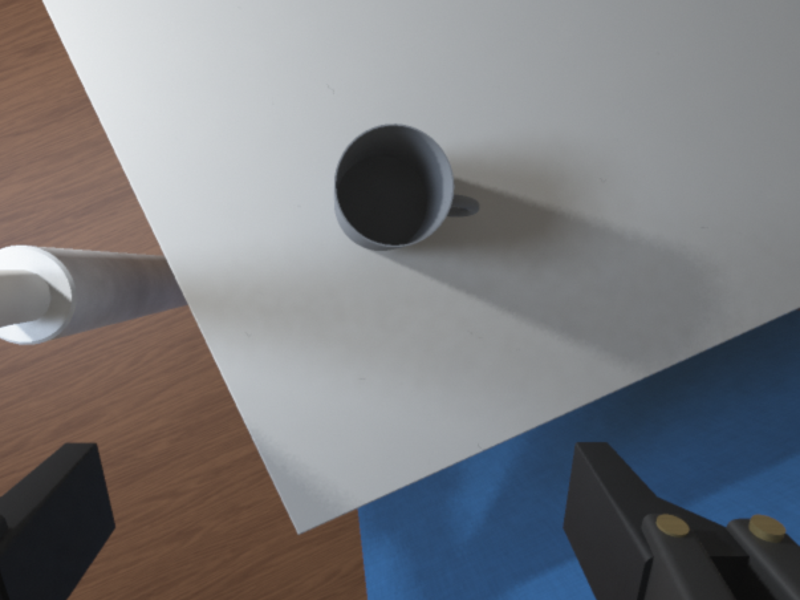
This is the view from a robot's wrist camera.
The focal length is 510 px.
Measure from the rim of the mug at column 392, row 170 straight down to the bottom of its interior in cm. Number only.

10.3

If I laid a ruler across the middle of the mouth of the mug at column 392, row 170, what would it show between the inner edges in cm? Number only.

9.0

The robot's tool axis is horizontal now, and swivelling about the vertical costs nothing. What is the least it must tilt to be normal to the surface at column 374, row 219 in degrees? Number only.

90

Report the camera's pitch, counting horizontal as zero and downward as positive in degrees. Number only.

82

